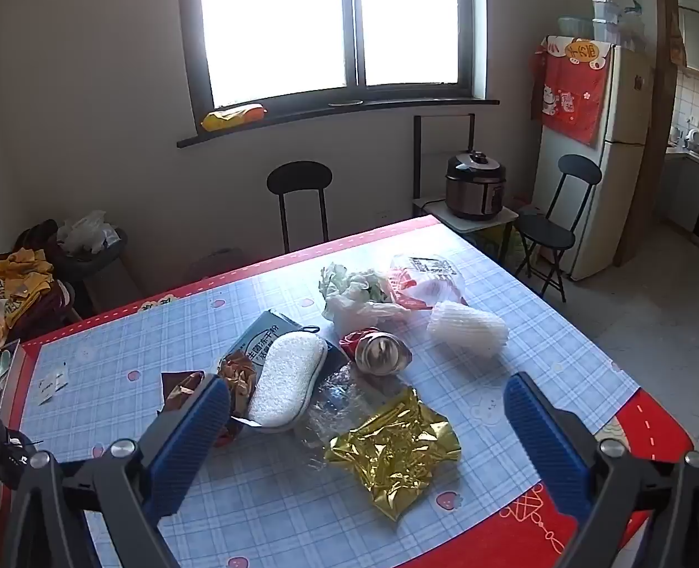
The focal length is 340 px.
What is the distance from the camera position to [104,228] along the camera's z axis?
38.68 inches

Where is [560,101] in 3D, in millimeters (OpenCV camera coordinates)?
(1105, -972, 1371)

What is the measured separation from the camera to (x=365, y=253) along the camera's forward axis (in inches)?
29.80

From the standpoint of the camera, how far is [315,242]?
5.368ft

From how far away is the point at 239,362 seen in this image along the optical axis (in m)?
0.45

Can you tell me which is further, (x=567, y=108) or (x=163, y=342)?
(x=567, y=108)

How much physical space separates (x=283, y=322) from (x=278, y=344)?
0.06m

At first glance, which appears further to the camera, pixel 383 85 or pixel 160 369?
pixel 383 85

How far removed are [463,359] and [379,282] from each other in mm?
184

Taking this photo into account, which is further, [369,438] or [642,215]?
[642,215]

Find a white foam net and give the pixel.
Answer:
(468, 328)

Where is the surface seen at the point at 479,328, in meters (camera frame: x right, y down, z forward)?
(0.191, 0.066, 0.475)

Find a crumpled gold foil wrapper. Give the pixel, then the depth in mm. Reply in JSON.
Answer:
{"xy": [396, 451], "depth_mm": 365}

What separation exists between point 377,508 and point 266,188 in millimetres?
1295

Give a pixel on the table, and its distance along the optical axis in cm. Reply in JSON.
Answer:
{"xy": [268, 504], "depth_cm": 34.0}

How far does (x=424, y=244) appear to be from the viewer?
76.7 centimetres

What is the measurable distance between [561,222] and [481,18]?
1230mm

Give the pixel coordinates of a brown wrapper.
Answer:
(184, 387)

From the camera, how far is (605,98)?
3.637ft

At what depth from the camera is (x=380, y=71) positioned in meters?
1.42

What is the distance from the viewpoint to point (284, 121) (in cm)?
124.3

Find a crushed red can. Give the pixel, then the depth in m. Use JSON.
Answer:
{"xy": [379, 350], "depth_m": 0.410}
